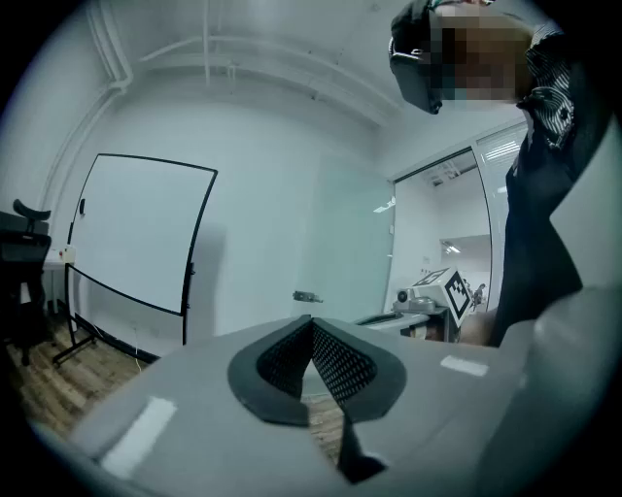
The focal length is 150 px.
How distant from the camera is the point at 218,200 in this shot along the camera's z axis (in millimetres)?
1144

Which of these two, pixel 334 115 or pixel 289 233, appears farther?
pixel 334 115

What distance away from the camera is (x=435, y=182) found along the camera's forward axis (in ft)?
8.483

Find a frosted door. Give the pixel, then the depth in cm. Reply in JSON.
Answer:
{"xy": [344, 252], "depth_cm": 137.0}

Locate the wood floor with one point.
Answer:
[59,384]

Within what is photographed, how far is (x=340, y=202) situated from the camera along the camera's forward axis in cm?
144.9

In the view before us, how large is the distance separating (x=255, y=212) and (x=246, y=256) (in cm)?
40.0

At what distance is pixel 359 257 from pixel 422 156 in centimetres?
138.8

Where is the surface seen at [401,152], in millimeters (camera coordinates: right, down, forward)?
(1179, -1227, 1528)

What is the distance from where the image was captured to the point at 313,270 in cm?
127.9

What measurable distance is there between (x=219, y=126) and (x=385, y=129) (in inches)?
93.93

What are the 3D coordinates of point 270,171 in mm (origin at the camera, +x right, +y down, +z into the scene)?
(-396, -750, 1325)

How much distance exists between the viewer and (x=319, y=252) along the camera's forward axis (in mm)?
1314

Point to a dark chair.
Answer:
(24, 238)

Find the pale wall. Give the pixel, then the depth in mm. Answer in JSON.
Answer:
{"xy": [262, 194], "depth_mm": 1272}

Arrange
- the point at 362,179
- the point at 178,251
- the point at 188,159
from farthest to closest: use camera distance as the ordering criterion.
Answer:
the point at 362,179 > the point at 188,159 > the point at 178,251

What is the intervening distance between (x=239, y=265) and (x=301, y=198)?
2.740 ft

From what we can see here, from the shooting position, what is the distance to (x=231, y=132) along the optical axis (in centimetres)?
125.5

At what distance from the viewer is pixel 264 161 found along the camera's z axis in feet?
4.332

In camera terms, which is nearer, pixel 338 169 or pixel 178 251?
pixel 178 251

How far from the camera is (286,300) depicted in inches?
47.22
